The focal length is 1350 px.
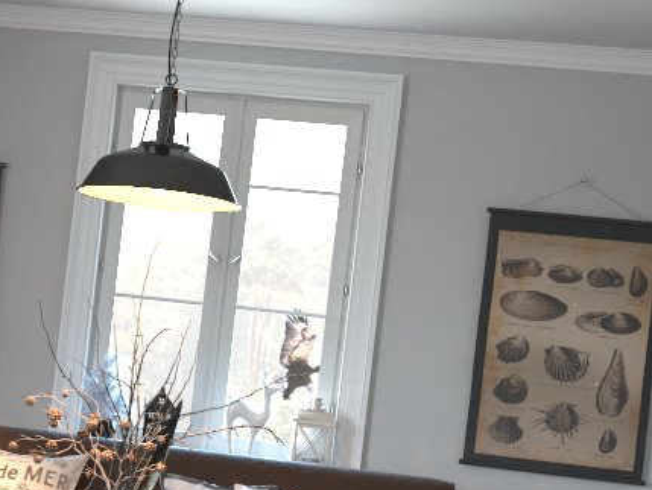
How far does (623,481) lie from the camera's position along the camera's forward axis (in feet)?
19.6

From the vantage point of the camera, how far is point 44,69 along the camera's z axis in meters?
6.27

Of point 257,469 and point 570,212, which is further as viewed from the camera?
point 570,212

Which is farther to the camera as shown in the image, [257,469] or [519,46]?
[519,46]

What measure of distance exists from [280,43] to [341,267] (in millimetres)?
1051

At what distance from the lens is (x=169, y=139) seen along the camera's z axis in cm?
416

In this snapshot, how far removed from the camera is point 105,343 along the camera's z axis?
6173 mm

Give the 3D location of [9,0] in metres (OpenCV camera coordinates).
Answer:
(-1.45, -1.12, 6.16)

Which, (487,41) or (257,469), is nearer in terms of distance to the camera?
(257,469)

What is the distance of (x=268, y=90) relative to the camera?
621 centimetres

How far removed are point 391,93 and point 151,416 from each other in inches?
71.6

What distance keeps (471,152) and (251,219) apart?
102cm

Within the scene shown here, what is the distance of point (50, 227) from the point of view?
6.20 m

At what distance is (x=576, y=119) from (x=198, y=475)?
230 cm

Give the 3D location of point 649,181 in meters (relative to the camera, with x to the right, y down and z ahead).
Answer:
(1.39, -0.27, 6.14)

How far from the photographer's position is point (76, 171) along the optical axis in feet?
20.4

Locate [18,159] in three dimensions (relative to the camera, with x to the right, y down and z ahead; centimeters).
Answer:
(-143, -41, 623)

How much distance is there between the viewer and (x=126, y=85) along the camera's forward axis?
6287 millimetres

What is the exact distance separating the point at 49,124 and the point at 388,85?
5.13 feet

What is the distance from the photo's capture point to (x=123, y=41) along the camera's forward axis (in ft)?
20.6

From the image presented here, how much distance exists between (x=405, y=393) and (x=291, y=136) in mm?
1278
